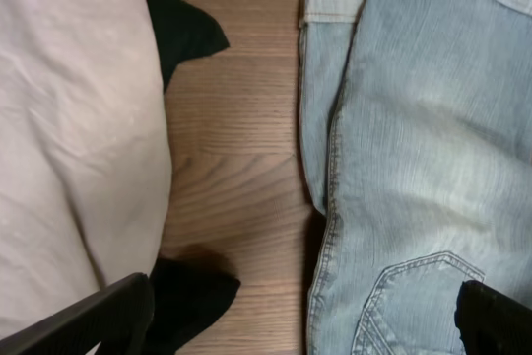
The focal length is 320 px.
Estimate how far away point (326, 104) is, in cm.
30.7
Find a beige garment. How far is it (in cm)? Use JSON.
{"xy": [81, 166], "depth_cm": 23.9}
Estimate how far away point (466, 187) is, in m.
0.316
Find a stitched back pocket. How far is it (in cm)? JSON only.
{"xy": [407, 326], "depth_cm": 31.4}
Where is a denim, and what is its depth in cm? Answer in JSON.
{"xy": [448, 215], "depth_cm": 31.1}
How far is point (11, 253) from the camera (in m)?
0.225
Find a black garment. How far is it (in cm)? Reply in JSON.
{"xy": [190, 37], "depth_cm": 27.3}
